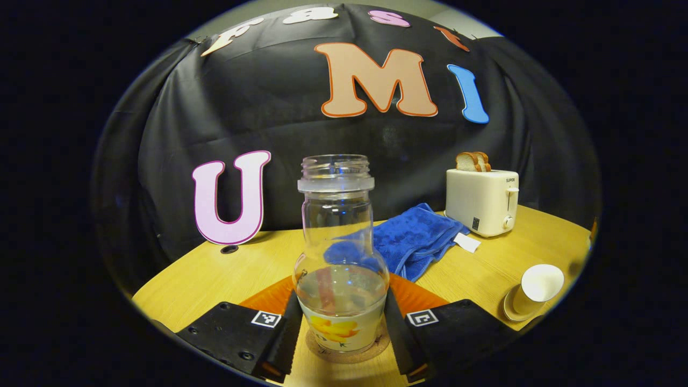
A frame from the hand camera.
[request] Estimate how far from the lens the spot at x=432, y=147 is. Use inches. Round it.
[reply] 20 in.
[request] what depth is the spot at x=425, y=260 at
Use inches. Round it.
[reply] 10 in.
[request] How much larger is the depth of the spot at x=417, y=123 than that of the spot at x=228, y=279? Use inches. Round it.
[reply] 9 in.
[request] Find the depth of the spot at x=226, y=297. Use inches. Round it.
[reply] 7 in.
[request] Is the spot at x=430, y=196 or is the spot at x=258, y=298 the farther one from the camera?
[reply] The spot at x=430, y=196.
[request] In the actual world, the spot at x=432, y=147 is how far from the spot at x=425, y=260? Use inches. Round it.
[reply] 17 in.
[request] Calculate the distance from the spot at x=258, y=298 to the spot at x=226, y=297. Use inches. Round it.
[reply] 8 in.
